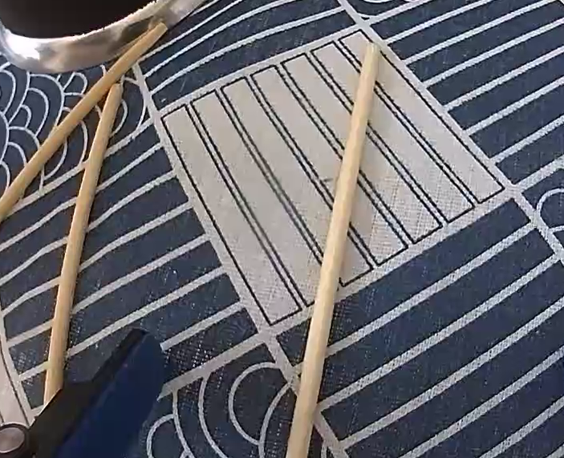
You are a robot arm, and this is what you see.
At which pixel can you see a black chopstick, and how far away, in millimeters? I'd need a view that shows the black chopstick, and this one doesn't.
